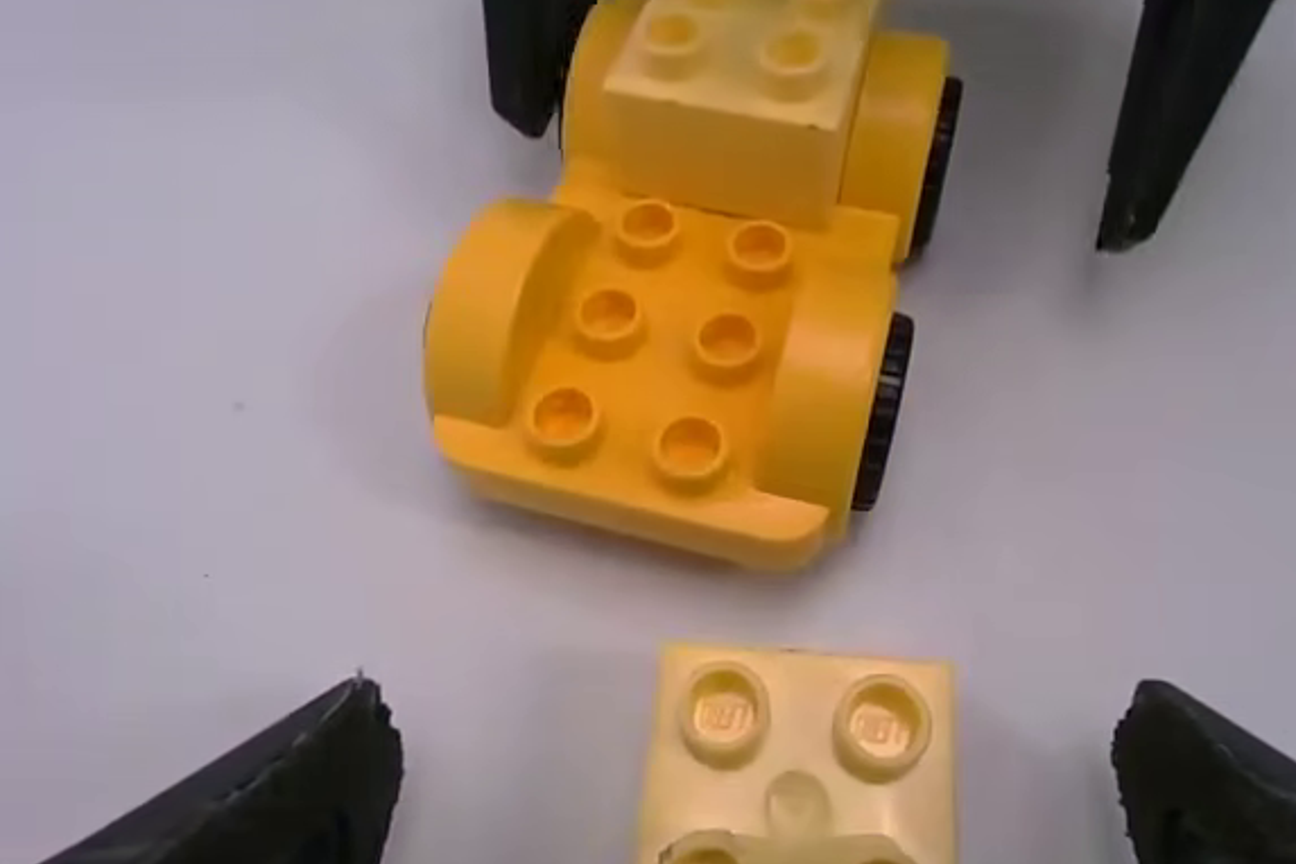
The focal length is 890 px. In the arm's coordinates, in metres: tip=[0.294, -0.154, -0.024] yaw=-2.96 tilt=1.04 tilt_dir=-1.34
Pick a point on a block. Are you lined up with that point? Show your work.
Block: at (797, 819)
Spot straight below the gripper: (747, 731)
Error right in the image ~ 0.005 m
Error up in the image ~ -0.009 m
Image right, in the arm's axes = (cos(yaw), sin(yaw)) = (cos(-2.96), sin(-2.96)) = (-0.984, -0.181)
Image up, in the arm's axes = (-sin(yaw), cos(yaw)) = (0.181, -0.984)
Move = error right * image right + error up * image up = 0.005 * (-0.984, -0.181) + (-0.009) * (0.181, -0.984) = (-0.007, 0.008) m
New position = tip + move = (0.294, -0.154) + (-0.007, 0.008) = (0.287, -0.146) m
Distance to move = sqrt((-0.007)**2 + 0.008**2) = 0.011 m
Lined up (within 0.02 m)? 0.011 < 0.02, so yes
